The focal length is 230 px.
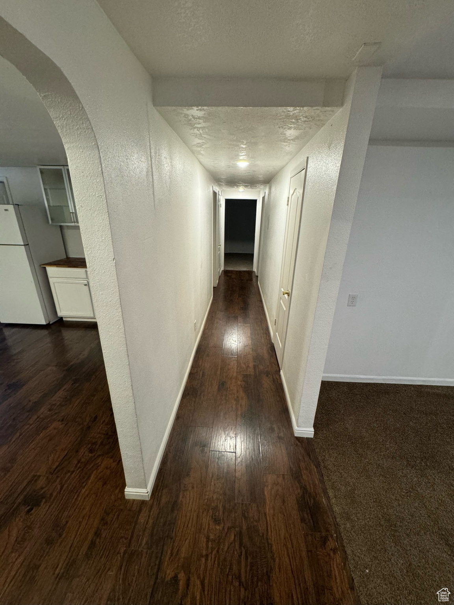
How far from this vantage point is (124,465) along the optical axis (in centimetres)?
131

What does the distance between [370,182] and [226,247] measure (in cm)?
827

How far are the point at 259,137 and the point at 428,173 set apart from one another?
136 centimetres

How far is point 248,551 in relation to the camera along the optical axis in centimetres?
119

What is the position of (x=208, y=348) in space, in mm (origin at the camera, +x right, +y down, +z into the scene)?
(-233, 584, 2941)

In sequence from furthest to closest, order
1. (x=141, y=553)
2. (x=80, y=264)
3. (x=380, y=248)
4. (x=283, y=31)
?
(x=80, y=264)
(x=380, y=248)
(x=141, y=553)
(x=283, y=31)

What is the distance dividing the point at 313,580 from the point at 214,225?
4.46 m

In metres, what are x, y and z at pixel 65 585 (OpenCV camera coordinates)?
(-0.74, 1.30, 1.06)

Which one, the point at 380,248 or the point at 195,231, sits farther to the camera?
the point at 195,231

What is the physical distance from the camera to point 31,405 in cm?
205

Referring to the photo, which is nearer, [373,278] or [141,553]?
[141,553]

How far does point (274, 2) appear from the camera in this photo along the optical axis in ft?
2.45

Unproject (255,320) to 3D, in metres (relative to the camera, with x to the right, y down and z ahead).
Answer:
(0.46, 0.30, 3.73)

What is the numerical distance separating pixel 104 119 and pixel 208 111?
66 cm

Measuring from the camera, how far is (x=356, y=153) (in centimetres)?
116

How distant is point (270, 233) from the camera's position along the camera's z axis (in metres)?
4.02

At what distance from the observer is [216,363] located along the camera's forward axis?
2652 millimetres

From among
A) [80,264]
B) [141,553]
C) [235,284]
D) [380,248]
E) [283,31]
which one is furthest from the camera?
[235,284]

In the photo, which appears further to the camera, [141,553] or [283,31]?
[141,553]

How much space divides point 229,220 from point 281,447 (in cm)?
921

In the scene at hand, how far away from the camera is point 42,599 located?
1015 mm

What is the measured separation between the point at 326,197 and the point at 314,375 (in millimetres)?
1177

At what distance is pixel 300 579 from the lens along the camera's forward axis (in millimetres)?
1101
